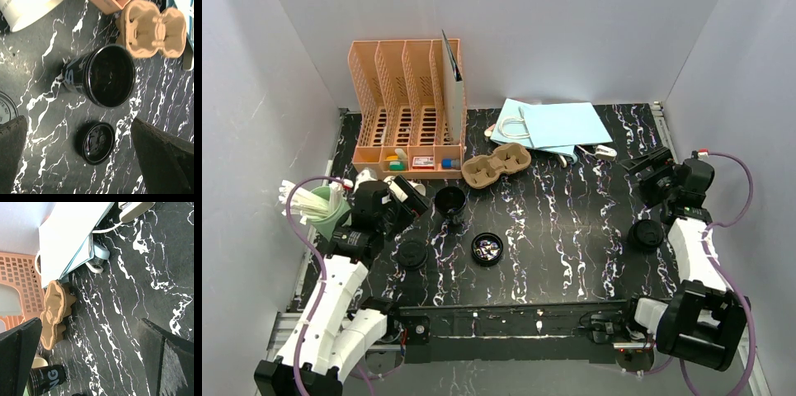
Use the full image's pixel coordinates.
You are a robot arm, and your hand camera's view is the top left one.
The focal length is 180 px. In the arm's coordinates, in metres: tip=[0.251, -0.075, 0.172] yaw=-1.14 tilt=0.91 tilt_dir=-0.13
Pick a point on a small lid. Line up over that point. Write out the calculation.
Small lid: pixel (97, 142)
Going straight down, the gripper lands at: (23, 97)
Error right in the picture ≈ 0.148 m
Error up in the picture ≈ -0.107 m
Picture right, in the arm's axes = (cos(yaw), sin(yaw)) = (cos(-1.14), sin(-1.14)) = (0.418, -0.909)
Picture up, in the arm's axes = (-sin(yaw), cos(yaw)) = (0.909, 0.418)
Move = error right * picture right + error up * picture up = 0.148 * (0.418, -0.909) + (-0.107) * (0.909, 0.418) = (-0.035, -0.179) m
Target = tip + move = (0.251, -0.075) + (-0.035, -0.179) = (0.216, -0.254) m
Length of the move = sqrt((-0.035)^2 + (-0.179)^2) = 0.182 m
Lined up before the move (within 0.02 m)? 0.182 >= 0.02, so no
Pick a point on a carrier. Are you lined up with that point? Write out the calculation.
Carrier: pixel (151, 28)
Going straight down, the gripper lands at: (23, 97)
Error right in the picture ≈ 0.254 m
Error up in the picture ≈ 0.132 m
Picture right, in the arm's axes = (cos(yaw), sin(yaw)) = (cos(-1.14), sin(-1.14)) = (0.418, -0.909)
Picture up, in the arm's axes = (-sin(yaw), cos(yaw)) = (0.909, 0.418)
Move = error right * picture right + error up * picture up = 0.254 * (0.418, -0.909) + 0.132 * (0.909, 0.418) = (0.226, -0.176) m
Target = tip + move = (0.251, -0.075) + (0.226, -0.176) = (0.477, -0.251) m
Length of the move = sqrt(0.226^2 + (-0.176)^2) = 0.286 m
Lined up (within 0.02 m)? 0.286 >= 0.02, so no
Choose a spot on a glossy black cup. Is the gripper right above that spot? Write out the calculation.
Glossy black cup: pixel (109, 74)
Going straight down, the gripper lands at: (23, 97)
Error right in the picture ≈ 0.125 m
Error up in the picture ≈ 0.036 m
Picture right, in the arm's axes = (cos(yaw), sin(yaw)) = (cos(-1.14), sin(-1.14)) = (0.418, -0.909)
Picture up, in the arm's axes = (-sin(yaw), cos(yaw)) = (0.909, 0.418)
Move = error right * picture right + error up * picture up = 0.125 * (0.418, -0.909) + 0.036 * (0.909, 0.418) = (0.085, -0.099) m
Target = tip + move = (0.251, -0.075) + (0.085, -0.099) = (0.336, -0.174) m
Length of the move = sqrt(0.085^2 + (-0.099)^2) = 0.130 m
Lined up (within 0.02 m)? 0.130 >= 0.02, so no
